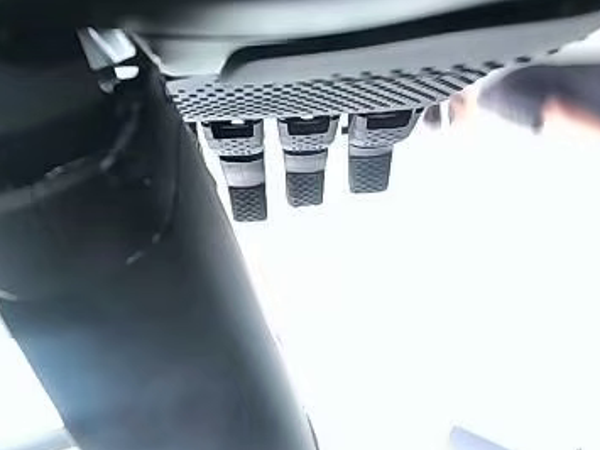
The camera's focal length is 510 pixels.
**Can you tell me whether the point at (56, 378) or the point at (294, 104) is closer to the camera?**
The point at (56, 378).

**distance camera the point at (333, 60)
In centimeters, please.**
6.9 centimeters.

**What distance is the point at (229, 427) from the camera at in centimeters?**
7.1 centimeters.

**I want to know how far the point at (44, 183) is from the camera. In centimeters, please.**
5.4 centimeters.

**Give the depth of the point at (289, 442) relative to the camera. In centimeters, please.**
7.7 centimeters.

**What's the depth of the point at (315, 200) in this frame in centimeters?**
19.2 centimeters.

